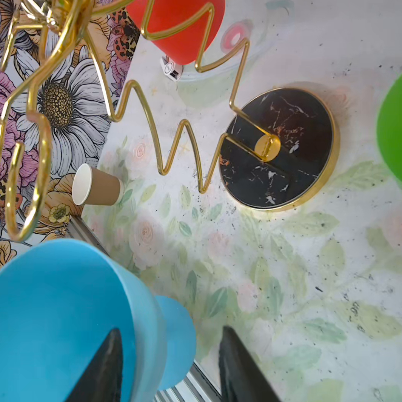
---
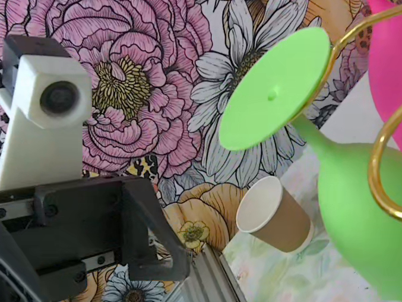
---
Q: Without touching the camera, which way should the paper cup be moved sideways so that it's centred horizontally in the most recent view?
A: Left.
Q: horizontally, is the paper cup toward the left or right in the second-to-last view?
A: Left.
